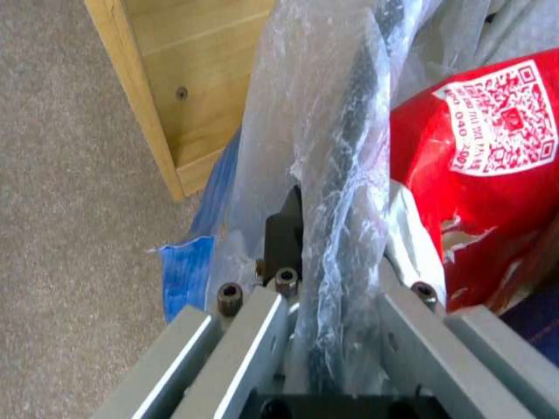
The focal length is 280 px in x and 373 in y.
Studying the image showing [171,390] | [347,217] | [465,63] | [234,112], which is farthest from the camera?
[234,112]

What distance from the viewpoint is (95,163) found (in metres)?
0.392

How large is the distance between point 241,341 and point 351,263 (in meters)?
0.042

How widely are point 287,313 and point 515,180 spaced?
10.2cm

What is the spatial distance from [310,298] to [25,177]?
0.447 metres

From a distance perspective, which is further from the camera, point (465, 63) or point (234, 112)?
point (234, 112)

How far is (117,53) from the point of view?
6.55 inches

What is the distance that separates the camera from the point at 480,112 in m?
0.114

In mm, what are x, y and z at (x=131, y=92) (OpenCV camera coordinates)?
(-102, -62, 196)

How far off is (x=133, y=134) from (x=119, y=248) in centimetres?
12.4

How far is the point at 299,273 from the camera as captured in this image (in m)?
0.105

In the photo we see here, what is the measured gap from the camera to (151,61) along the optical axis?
350 mm

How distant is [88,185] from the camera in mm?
385

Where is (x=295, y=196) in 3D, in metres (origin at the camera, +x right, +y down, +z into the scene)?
(0.008, -0.005, 0.128)

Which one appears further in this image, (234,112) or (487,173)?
(234,112)

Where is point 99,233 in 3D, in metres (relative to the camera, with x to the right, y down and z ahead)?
(-0.239, 0.023, 0.377)

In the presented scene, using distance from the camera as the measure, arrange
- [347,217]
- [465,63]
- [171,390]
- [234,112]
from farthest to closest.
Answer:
[234,112], [465,63], [347,217], [171,390]

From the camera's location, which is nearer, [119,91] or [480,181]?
[480,181]

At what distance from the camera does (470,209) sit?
0.396 feet

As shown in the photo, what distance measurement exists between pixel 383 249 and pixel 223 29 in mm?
369

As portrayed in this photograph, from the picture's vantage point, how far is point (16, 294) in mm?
346

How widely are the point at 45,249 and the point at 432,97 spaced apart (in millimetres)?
443

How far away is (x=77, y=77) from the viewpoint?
0.410 metres
